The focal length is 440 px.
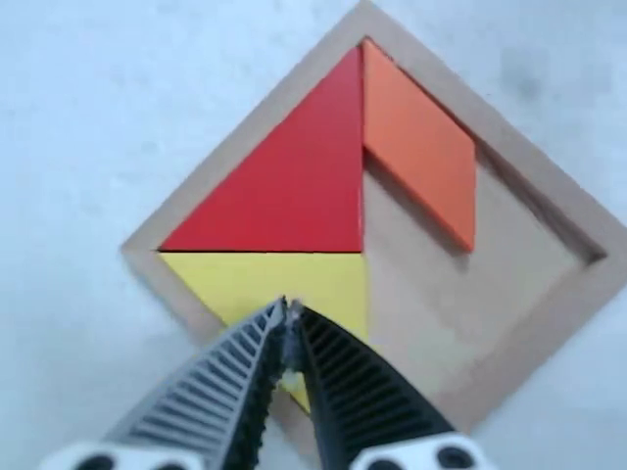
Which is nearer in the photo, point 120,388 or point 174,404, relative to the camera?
point 174,404

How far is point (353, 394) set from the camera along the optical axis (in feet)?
0.31

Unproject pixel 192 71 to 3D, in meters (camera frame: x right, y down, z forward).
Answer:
(-0.037, -0.052, 0.148)

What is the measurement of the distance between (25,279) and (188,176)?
69mm

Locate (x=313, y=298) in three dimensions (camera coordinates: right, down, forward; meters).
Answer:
(0.003, 0.021, 0.133)

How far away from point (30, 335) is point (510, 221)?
16.1cm

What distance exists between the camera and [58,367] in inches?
5.95

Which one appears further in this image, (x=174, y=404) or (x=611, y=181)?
(x=611, y=181)

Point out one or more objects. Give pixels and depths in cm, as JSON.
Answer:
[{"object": "tray", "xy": [534, 317], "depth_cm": 13.1}, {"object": "yellow triangle", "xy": [256, 279], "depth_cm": 13.5}, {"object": "red triangle", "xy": [305, 187], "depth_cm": 13.5}]

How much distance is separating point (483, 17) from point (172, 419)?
14.1cm

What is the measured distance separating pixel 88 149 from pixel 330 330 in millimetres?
103

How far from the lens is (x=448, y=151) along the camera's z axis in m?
0.13

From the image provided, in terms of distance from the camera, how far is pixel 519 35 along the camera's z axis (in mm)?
137

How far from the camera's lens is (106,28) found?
0.496 ft

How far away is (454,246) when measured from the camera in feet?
0.45

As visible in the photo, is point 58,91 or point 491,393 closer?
point 491,393

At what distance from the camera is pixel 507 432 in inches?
5.29

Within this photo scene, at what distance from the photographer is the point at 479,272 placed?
13.6 centimetres
